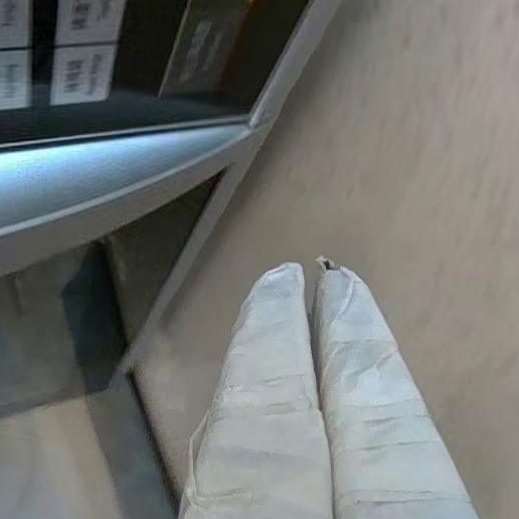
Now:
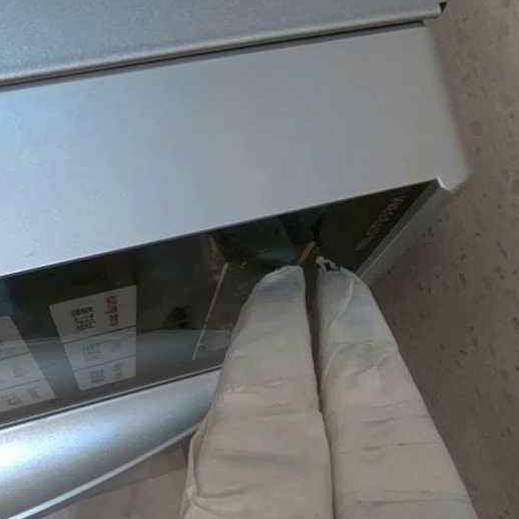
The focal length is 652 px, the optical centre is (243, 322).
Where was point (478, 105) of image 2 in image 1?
out of view
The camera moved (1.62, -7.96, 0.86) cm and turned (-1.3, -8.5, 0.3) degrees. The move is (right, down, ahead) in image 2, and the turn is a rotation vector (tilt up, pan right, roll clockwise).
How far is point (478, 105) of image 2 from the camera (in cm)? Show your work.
Same point in image 1: out of view, so can't triangulate
Depth by eye: about 15.9 cm
